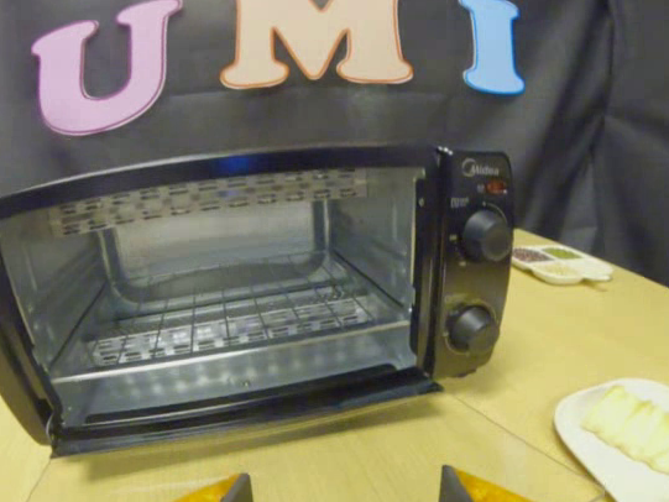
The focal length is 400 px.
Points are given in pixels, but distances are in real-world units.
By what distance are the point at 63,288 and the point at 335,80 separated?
60.9 cm

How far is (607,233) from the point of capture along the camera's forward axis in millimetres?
940

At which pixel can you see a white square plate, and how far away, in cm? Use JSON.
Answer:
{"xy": [651, 498], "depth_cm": 14.2}

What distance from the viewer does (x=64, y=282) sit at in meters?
0.25

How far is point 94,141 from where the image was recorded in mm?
606

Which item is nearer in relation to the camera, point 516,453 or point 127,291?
point 516,453

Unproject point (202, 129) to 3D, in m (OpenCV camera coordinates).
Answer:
(-0.226, -0.250, 0.650)

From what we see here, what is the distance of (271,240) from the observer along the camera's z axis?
0.42 meters

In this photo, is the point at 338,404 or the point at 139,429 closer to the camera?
the point at 139,429

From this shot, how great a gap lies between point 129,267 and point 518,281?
500 millimetres

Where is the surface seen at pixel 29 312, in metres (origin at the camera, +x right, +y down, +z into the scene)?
(-0.177, 0.030, 0.183)

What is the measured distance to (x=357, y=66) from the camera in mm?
678

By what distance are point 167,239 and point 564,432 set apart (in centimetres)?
39.8

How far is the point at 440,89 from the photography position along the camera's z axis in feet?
2.40

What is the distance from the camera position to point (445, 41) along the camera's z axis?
69.9 cm

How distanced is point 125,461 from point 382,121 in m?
0.71

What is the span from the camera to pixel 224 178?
0.646 feet

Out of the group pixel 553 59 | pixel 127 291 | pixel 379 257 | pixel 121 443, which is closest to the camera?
pixel 121 443

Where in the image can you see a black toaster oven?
(231, 288)
